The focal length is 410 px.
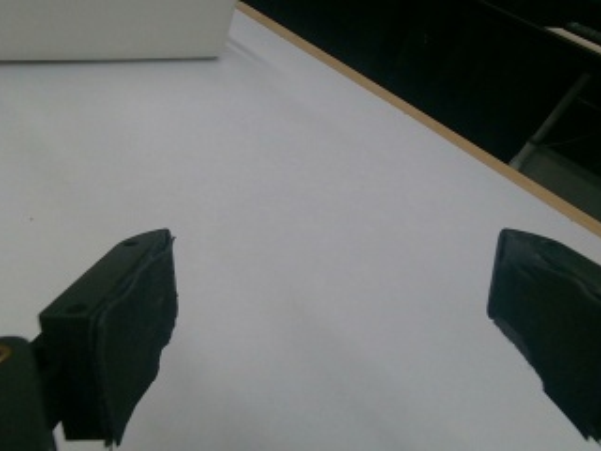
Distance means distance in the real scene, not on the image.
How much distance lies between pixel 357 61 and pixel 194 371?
158.2 cm

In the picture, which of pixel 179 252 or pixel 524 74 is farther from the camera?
pixel 524 74

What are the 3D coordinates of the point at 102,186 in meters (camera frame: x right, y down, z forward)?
(-0.109, -0.021, 0.223)

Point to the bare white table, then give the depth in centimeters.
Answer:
[293,160], 30.9 centimeters

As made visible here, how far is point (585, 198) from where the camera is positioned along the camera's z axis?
1.524 meters

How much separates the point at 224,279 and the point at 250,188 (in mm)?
80

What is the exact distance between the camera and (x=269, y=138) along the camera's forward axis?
0.322 metres

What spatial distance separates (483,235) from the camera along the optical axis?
0.314 meters

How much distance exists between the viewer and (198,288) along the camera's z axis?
193 mm

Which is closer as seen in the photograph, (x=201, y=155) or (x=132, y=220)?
(x=132, y=220)

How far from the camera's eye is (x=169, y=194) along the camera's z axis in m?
0.236

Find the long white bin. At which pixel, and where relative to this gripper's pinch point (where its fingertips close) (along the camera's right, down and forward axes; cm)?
(59,29), offset (-17.9, -14.6, 17.3)

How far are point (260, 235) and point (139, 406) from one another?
0.366 feet

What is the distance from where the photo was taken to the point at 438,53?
159.5 cm

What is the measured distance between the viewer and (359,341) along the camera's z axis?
0.200m

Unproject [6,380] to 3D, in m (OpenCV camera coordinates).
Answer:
(-0.039, 0.021, 0.054)

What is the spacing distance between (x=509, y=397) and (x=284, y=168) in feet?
0.642

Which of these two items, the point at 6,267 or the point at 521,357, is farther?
the point at 521,357

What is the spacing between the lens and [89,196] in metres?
0.215
